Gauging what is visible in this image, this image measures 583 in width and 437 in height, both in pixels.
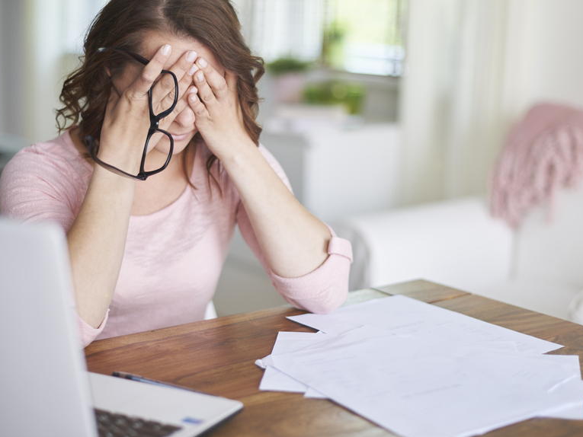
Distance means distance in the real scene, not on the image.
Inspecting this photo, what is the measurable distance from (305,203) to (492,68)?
833mm

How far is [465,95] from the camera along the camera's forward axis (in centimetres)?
233

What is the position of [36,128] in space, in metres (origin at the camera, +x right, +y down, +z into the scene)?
(-1.74, -0.62, 4.41)

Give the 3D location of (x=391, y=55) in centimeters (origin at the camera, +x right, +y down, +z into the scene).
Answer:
(44, -72, 282)

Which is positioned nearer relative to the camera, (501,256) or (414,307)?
(414,307)

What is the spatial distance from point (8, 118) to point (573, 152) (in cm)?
418

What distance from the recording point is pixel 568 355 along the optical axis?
759 mm

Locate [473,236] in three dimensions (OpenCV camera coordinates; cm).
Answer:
(55, 5, 190)

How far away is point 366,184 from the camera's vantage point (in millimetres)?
2436

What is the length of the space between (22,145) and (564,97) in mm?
2376

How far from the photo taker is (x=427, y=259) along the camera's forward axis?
1754 millimetres

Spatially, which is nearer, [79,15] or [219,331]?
[219,331]

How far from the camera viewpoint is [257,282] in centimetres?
237

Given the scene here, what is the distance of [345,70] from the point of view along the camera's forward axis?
2991 mm

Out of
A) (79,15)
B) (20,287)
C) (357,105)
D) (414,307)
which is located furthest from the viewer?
(79,15)

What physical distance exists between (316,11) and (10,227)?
2.87 meters

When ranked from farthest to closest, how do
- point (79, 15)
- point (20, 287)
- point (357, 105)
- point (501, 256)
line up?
point (79, 15) > point (357, 105) > point (501, 256) > point (20, 287)

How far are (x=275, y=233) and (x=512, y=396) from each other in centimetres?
44

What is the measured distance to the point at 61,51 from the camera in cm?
438

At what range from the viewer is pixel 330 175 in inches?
90.2

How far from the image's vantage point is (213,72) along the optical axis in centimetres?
93

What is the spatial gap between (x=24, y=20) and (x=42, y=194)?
393 centimetres

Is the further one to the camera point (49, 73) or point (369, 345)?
point (49, 73)
